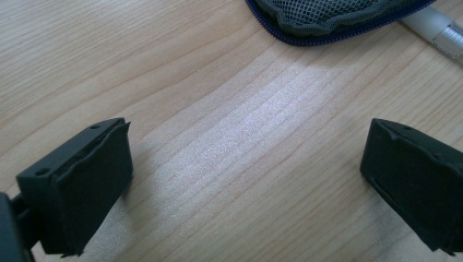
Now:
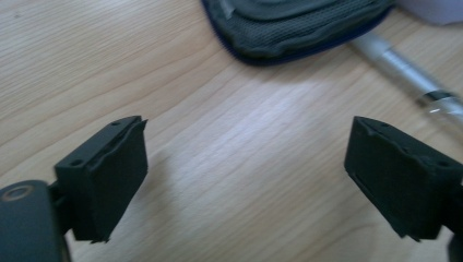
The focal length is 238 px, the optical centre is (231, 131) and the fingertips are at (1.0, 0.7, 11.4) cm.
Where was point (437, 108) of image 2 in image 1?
out of view
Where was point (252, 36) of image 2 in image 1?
[300, 12]
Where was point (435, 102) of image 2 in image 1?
out of view
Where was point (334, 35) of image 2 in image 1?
[391, 9]
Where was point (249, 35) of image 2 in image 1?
[296, 10]
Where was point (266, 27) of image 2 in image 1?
[316, 1]
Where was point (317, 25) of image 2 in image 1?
out of view
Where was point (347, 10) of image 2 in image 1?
out of view
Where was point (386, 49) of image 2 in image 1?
[447, 25]
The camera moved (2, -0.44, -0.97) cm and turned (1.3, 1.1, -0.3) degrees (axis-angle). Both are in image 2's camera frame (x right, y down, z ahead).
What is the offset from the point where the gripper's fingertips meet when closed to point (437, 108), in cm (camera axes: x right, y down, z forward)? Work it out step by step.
Same point in image 1: out of view, so can't triangulate
Depth by eye ~ 12.1 cm
Right of the camera = (x - centre x) * depth / focal length = (437 - 231) * 12.1 / 238 = 10.5 cm
Down from the camera = (y - centre y) * depth / focal length = (108 - 131) * 12.1 / 238 = -1.2 cm
Offset = (right, down, depth) - fingertips = (10.5, -1.2, 12.1) - (1.0, 0.7, 11.4) = (9.5, -1.9, 0.7) cm
Is that point where the fingertips would close? no
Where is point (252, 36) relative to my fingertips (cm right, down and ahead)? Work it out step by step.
Same point in image 1: (300, 12)
Lens distortion: small
Corrected for the turn = (300, 12) rotated by (-1.3, -1.1, 0.3) degrees = (295, 20)
Disparity in x = 295 - 252 = 43 px
Pixels from centre = 295 - 231 = 64 px
Depth = (focal length * move right - pixels from centre * move ahead) / disparity = (238 * 2 - 64 * (-0.97)) / 43 = (476 - (-62.08)) / 43 = 538.08 / 43 = 12.5 cm
Right of the camera = (x - centre x) * depth / focal length = (252 - 231) * 12.5 / 238 = 1.1 cm
Down from the camera = (y - centre y) * depth / focal length = (36 - 131) * 12.5 / 238 = -5.0 cm
Offset = (right, down, depth) - fingertips = (1.1, -5.0, 12.5) - (1.0, 0.7, 11.4) = (0.1, -5.7, 1.1) cm
Is that point where the fingertips would close? no
